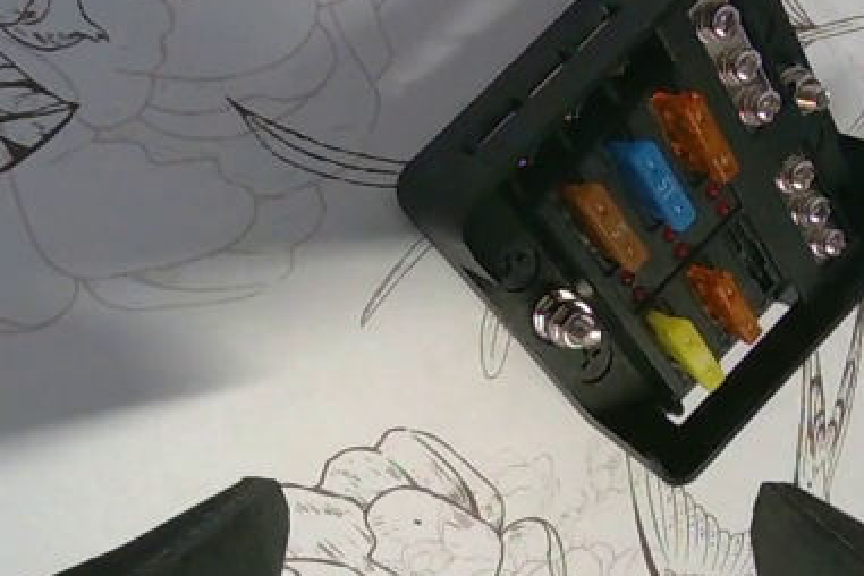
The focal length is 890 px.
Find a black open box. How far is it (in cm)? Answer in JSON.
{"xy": [674, 182], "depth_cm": 16.3}
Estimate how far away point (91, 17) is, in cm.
13.8
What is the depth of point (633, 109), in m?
0.163
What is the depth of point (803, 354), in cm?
19.9
